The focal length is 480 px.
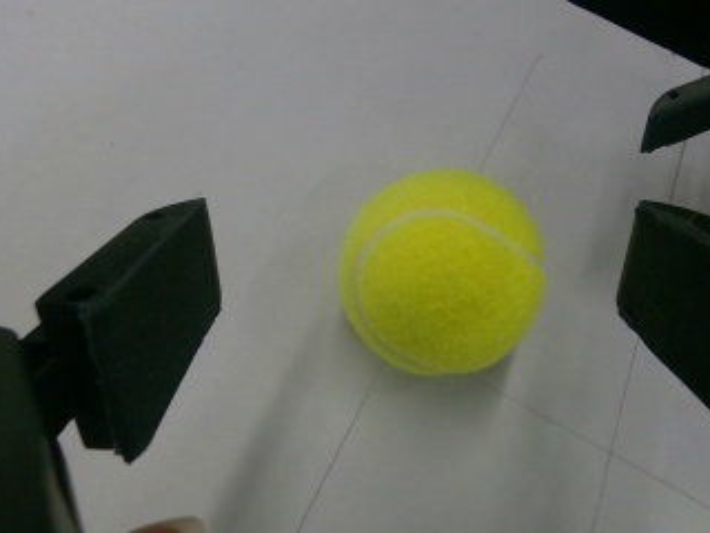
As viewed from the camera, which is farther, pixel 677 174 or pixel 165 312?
pixel 677 174

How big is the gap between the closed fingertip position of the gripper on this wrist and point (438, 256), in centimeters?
2.5

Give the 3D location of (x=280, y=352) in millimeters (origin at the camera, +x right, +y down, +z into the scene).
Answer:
(-26, 31, 176)

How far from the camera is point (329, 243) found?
7.78 inches

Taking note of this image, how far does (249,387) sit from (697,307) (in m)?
0.136

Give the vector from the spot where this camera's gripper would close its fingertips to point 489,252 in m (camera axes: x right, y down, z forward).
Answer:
(0.025, 0.001, 0.024)

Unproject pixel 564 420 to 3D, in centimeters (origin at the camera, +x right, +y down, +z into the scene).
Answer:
(8.1, 6.0, 18.0)

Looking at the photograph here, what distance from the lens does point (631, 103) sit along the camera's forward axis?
264 mm

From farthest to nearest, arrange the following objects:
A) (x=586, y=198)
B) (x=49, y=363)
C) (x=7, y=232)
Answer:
(x=586, y=198)
(x=7, y=232)
(x=49, y=363)

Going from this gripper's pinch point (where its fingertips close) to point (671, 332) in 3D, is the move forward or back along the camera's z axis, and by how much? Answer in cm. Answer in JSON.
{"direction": "back", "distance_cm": 2.7}

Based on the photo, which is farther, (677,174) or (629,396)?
(677,174)

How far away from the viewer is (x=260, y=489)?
15.6cm

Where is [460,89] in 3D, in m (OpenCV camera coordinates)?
(0.055, -0.092, 0.247)

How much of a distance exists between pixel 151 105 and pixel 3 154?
57 millimetres

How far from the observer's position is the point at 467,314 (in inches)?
5.14

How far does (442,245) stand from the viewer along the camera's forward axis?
0.428ft

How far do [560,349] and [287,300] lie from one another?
112 millimetres

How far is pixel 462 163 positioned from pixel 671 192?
4.51 inches

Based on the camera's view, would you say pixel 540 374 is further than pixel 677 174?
No

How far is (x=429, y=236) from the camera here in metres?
0.131

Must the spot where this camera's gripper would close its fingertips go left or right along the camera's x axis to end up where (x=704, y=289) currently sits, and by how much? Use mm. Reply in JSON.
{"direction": "right", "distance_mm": 43}

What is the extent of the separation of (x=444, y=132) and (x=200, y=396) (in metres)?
0.160

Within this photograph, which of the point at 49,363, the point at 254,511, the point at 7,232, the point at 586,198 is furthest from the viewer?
the point at 586,198

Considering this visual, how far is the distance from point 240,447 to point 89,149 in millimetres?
131

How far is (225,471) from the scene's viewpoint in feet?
0.514

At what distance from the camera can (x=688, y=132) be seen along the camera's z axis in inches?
6.92

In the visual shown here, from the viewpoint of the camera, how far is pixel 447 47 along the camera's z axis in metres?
0.260
